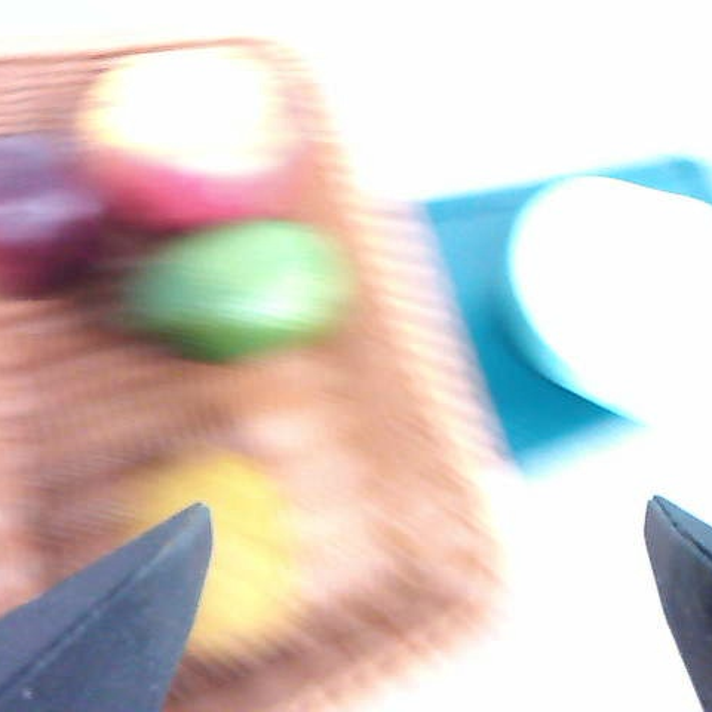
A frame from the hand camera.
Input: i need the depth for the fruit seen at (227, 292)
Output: It's about 10.5 inches away.
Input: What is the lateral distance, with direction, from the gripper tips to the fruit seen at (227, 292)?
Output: From here, 3.2 inches to the left.
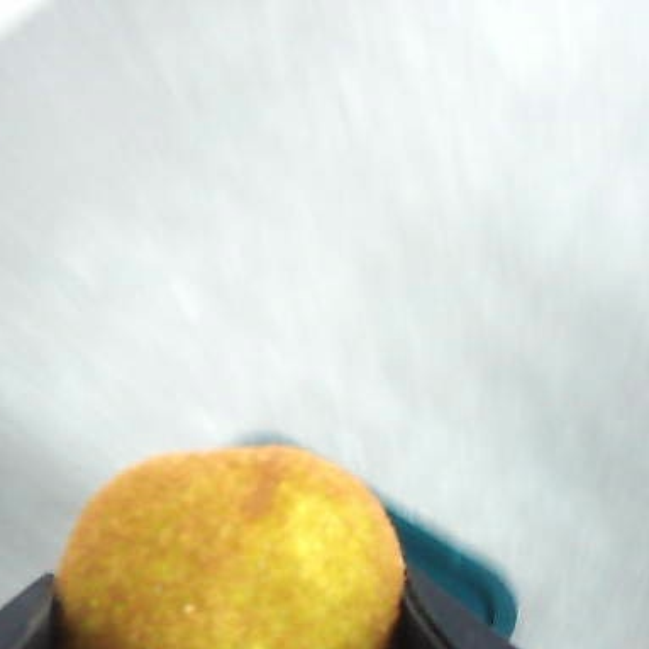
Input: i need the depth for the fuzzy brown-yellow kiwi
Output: It's about 3.9 inches away.
